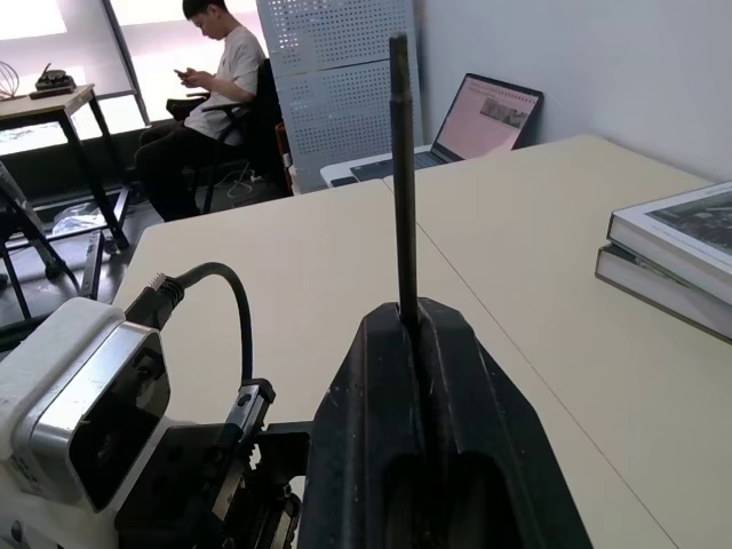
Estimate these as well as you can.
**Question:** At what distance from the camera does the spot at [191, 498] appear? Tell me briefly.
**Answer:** Roughly 5.2 inches from the viewpoint.

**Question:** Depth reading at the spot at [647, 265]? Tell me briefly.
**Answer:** About 15.8 inches.

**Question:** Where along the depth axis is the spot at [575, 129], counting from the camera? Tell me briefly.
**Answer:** Roughly 32.4 inches from the viewpoint.

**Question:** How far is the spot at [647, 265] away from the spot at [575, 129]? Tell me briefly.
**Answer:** Around 20.1 inches.

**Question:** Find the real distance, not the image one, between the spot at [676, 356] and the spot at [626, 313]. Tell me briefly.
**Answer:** Approximately 2.3 inches.

